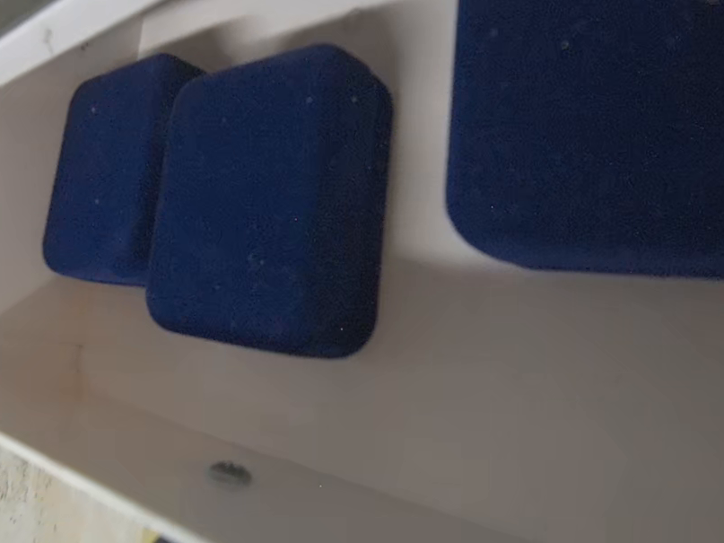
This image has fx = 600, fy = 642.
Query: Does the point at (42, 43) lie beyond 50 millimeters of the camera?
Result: Yep
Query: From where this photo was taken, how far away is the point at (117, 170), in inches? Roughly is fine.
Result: About 5 inches
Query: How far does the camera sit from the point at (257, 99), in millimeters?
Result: About 109 millimeters
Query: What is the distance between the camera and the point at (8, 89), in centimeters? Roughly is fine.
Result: About 13 centimeters
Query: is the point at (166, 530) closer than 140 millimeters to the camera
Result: Yep
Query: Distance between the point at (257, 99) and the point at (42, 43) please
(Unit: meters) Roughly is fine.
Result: About 0.05 meters
